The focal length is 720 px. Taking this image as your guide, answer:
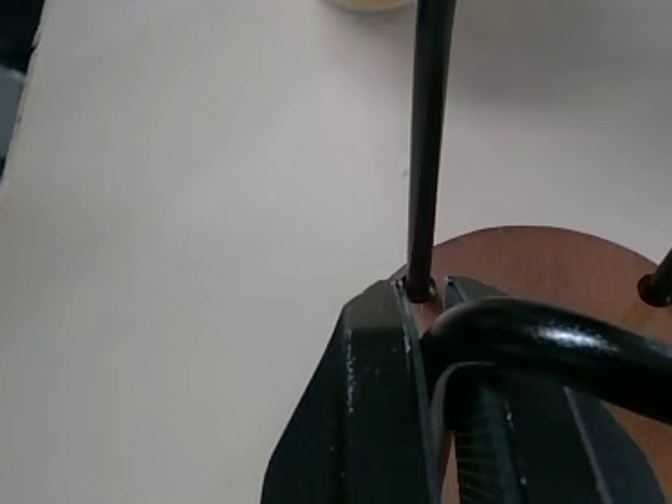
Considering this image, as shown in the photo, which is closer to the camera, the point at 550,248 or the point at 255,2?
the point at 550,248

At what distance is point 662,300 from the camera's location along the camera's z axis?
0.177 m

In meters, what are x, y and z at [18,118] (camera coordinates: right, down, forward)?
(-0.107, -0.045, 0.241)

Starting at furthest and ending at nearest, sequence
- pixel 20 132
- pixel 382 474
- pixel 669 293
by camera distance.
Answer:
pixel 20 132 > pixel 669 293 > pixel 382 474

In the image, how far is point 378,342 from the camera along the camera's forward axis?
0.247ft

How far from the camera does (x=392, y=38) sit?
0.255 m

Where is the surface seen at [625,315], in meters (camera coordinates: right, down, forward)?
(0.074, 0.016, 0.180)

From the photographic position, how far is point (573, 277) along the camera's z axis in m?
0.187

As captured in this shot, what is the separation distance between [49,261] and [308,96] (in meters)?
0.099

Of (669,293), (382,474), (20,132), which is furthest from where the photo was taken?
(20,132)

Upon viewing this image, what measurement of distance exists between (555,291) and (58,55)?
7.36 inches

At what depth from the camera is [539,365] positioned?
0.216ft

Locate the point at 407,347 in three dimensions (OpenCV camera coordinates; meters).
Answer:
(0.007, 0.010, 0.074)

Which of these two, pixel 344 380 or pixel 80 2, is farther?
pixel 80 2

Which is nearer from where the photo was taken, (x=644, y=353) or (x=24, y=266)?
(x=644, y=353)

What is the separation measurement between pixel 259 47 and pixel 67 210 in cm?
8.7

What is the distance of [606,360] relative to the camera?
0.062 meters

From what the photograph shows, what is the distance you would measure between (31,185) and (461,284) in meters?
0.176

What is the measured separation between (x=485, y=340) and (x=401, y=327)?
12mm

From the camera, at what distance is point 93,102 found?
0.243 meters

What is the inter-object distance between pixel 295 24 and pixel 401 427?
21.8cm

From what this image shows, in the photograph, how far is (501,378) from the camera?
0.071 meters

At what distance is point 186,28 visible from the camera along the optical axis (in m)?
0.257
